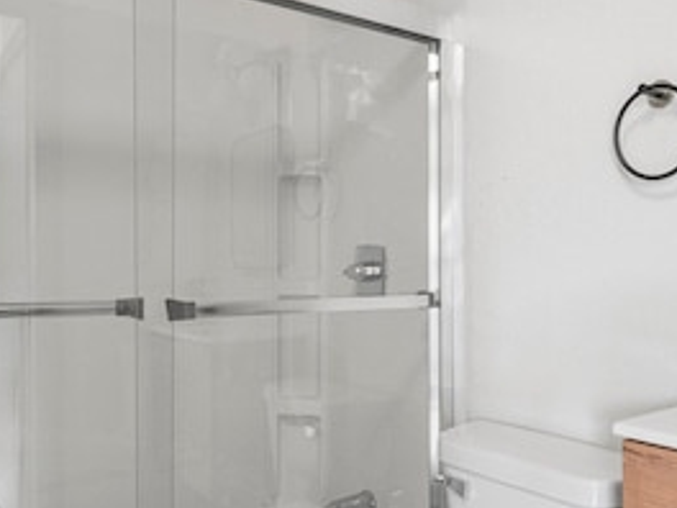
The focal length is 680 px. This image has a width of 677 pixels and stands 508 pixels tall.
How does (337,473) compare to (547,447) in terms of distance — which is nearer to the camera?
(547,447)

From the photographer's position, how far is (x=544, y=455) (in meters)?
1.36

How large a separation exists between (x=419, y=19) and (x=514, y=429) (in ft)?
3.70

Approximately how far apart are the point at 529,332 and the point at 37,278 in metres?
1.22

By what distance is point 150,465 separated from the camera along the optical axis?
5.47 feet

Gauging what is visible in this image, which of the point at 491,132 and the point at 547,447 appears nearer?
the point at 547,447

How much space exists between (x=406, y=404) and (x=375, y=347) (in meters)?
0.19

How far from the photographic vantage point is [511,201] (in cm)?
172

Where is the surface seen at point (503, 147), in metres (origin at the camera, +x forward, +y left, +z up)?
(1.75, -0.44, 0.27)

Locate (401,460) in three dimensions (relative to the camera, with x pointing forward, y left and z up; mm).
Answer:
(1909, -186, -593)

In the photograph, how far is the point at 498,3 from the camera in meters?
1.77

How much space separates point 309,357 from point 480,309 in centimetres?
50

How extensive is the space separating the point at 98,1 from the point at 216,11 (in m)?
0.26

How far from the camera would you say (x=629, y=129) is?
142 cm

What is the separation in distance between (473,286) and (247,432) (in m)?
0.74

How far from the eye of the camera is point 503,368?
1.74 meters

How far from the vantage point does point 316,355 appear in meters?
1.90

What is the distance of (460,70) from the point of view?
1889mm

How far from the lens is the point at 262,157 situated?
185 centimetres

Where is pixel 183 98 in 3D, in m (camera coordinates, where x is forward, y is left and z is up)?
(1.70, 0.37, 0.38)

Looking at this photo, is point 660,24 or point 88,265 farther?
point 88,265
